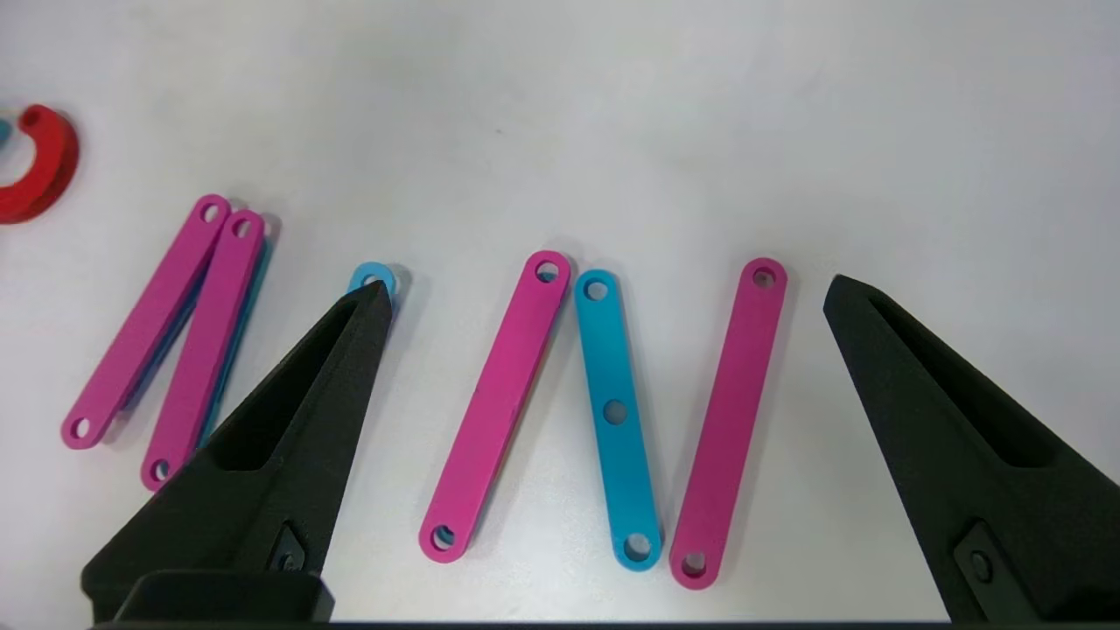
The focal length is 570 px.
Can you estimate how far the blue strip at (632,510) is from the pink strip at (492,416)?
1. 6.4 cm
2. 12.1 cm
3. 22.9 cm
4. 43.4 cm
1
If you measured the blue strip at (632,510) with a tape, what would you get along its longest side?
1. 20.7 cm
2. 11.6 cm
2
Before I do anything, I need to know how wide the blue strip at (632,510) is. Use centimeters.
1.7 cm
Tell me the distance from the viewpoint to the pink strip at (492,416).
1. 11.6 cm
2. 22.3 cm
2
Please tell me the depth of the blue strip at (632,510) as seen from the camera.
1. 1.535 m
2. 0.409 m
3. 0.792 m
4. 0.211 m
4
